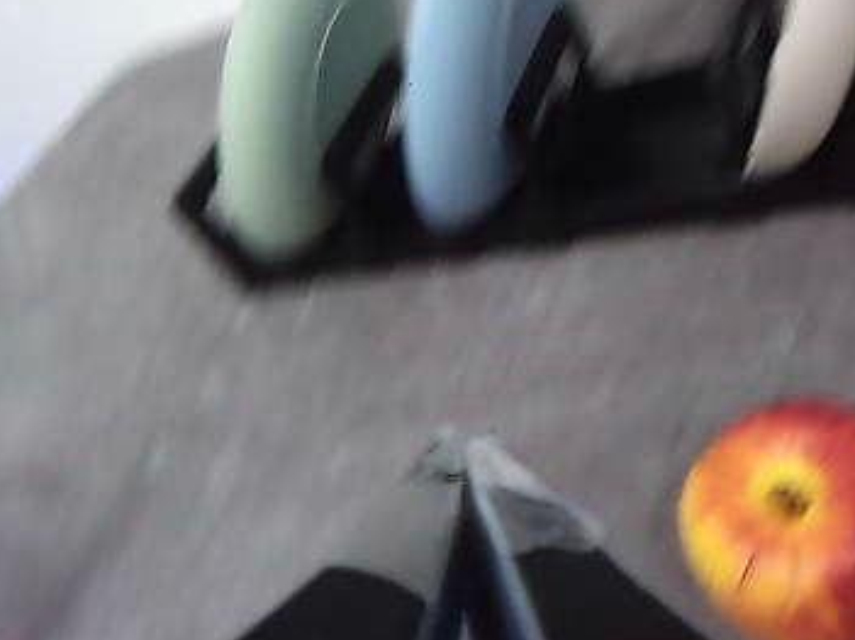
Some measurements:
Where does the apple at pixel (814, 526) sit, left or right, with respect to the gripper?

Right.

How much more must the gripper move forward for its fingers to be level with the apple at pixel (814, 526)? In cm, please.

13 centimetres.

